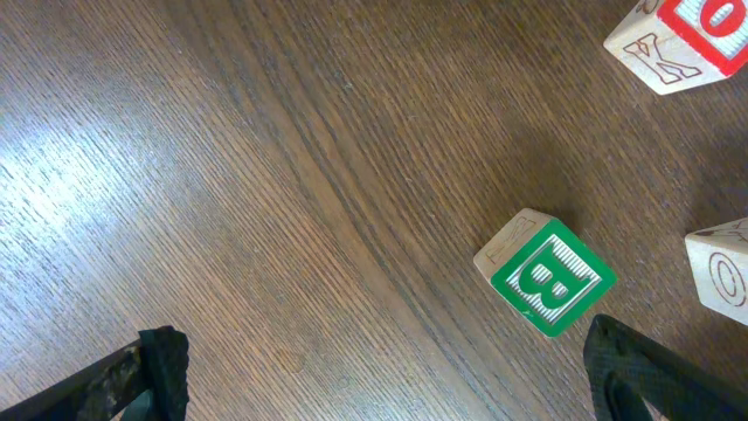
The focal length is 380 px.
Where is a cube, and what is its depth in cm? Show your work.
Pixel: (539, 267)
Edge pixels: (500, 230), (585, 310)
Size in pixels = √((585 - 500)² + (310 - 230)²) = 117 px
True size ≈ 3.9 cm
Distance = focal length · true size / size in pixels = 380 · 3.9 / 117 = 12.7 cm
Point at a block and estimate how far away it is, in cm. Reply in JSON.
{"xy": [679, 40], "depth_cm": 11.1}
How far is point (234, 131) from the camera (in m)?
0.155
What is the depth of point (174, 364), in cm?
8.7
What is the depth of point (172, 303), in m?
0.167
